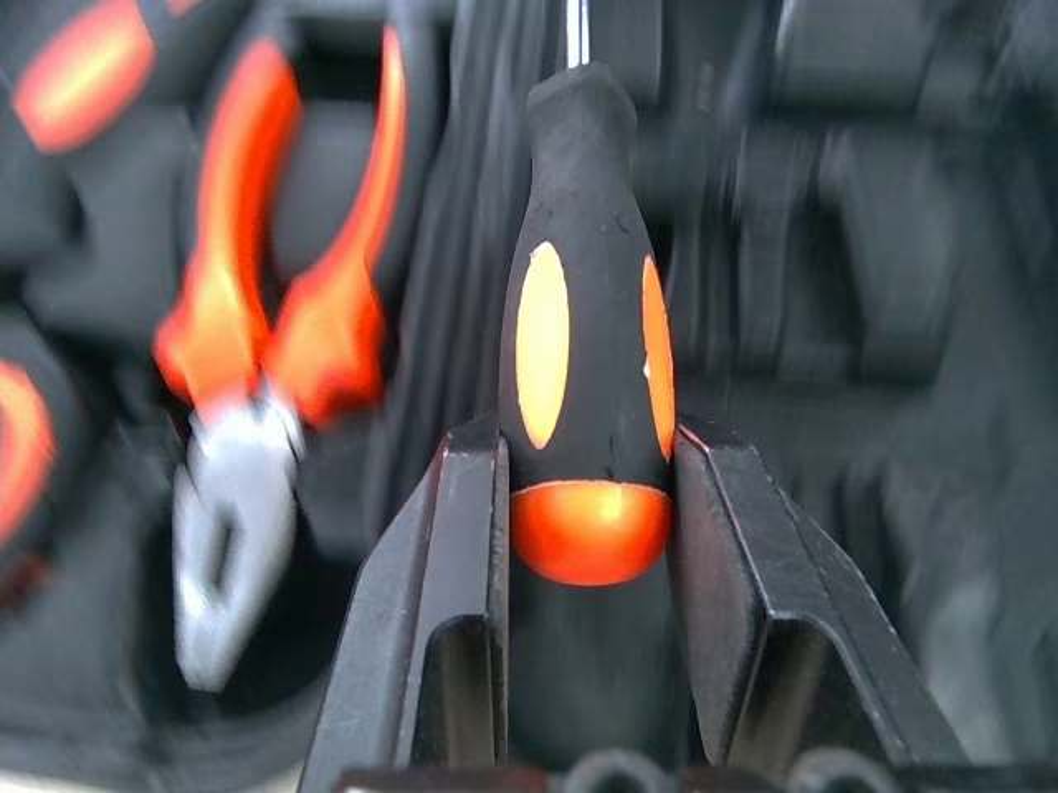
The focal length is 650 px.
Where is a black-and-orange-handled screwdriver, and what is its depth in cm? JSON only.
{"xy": [586, 364], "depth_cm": 8.5}
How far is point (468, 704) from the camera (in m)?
0.061
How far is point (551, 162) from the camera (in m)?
0.104
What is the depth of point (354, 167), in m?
0.146
